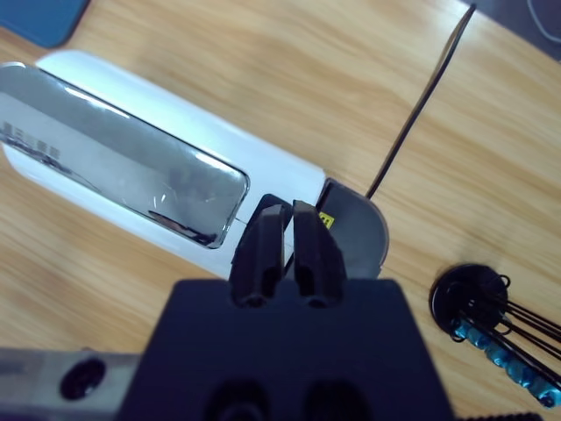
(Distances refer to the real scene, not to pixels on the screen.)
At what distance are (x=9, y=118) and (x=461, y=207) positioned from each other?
18.30 inches

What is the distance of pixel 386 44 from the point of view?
34.6 centimetres

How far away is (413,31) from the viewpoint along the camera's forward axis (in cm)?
34.3

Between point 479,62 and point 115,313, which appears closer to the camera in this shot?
point 479,62

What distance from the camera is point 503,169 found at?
35.9 cm

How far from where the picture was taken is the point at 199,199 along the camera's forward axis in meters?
0.147

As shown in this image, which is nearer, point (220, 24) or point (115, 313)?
point (220, 24)

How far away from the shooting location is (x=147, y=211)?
0.501 ft

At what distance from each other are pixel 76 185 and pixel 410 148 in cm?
36.8

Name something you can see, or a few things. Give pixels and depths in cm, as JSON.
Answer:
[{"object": "white coffee machine", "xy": [132, 167], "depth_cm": 14.8}]

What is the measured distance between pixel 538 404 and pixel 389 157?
467 mm

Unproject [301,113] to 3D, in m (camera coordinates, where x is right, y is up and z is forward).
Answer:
(0.020, 0.149, 0.357)

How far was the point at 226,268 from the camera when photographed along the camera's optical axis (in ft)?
0.523

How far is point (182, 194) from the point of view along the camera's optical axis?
0.148 metres

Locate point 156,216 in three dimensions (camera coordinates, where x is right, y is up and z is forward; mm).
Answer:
(-77, 3, 153)

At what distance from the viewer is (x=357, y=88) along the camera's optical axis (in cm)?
35.2

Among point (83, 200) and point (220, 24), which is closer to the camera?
point (83, 200)

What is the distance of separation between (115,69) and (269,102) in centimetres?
21.6
